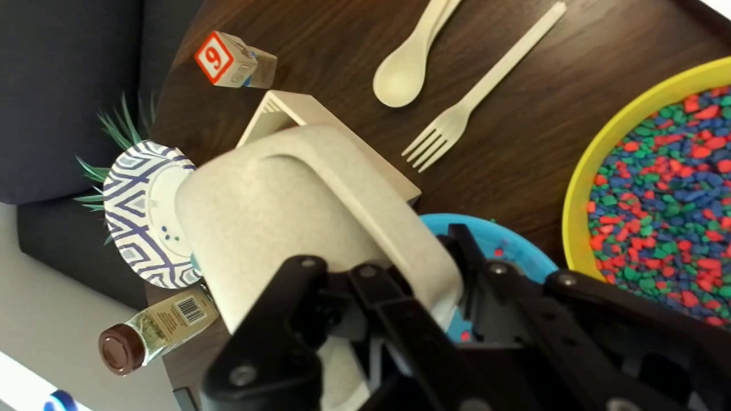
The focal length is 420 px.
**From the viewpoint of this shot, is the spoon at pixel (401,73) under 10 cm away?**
Nope.

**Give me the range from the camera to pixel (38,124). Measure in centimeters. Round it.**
103

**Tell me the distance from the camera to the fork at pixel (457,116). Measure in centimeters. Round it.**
32

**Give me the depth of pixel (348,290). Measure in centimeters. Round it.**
12

